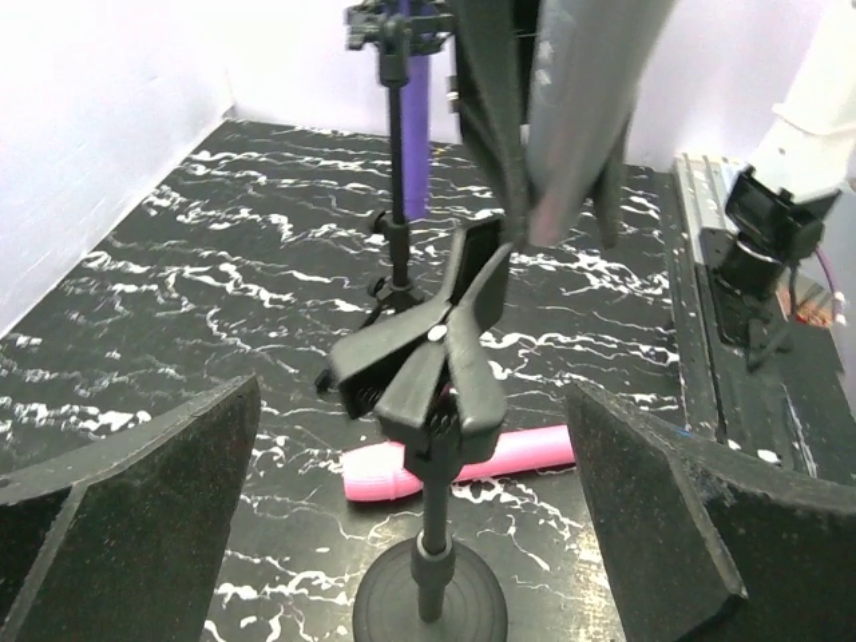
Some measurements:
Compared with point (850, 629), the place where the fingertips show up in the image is higher.
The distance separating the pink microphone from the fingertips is 27.8 cm.
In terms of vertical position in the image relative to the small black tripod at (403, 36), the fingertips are further down.
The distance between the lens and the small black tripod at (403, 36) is 31.7 cm.
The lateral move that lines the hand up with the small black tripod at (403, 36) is 0.8 cm to the left.
